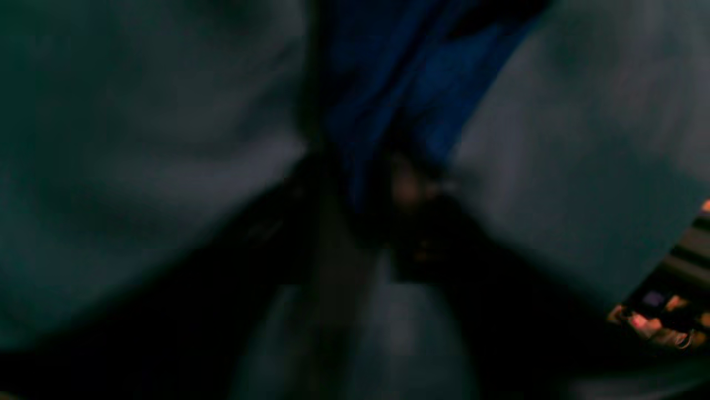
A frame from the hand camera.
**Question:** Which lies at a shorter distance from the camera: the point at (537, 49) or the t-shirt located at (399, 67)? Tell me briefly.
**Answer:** Should be the t-shirt located at (399, 67).

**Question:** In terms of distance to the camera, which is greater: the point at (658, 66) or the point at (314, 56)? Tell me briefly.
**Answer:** The point at (658, 66), by depth.

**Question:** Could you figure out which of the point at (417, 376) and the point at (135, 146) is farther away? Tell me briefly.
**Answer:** The point at (417, 376) is the more distant one.

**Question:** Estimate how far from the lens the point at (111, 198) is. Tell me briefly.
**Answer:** Roughly 4.3 inches.

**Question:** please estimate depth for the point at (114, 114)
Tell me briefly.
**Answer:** It's about 4.1 inches away.

